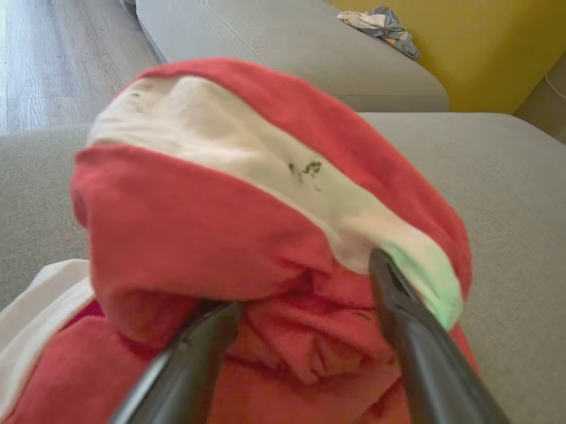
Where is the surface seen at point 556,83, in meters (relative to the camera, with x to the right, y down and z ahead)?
(0.794, -0.375, 0.765)

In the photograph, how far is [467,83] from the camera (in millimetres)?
731

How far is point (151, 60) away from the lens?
1140 mm

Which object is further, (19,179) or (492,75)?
(492,75)

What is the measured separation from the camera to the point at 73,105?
874mm

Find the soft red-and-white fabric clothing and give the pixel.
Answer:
(196,235)

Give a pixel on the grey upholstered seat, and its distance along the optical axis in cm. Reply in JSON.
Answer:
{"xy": [549, 235], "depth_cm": 30.3}

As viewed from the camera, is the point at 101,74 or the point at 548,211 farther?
the point at 101,74

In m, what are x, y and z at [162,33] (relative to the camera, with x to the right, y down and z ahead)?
(-0.389, -0.578, 0.966)

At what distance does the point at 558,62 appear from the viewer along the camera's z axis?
0.744m

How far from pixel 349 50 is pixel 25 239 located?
0.652 metres

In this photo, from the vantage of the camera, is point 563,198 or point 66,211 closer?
point 66,211

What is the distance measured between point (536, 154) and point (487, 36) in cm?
40.0

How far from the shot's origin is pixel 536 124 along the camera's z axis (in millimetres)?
828

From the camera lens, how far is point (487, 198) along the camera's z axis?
1.070 feet

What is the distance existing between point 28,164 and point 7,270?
0.104 m

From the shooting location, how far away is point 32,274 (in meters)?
0.182

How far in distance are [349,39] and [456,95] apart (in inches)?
13.18

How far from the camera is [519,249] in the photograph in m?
0.273
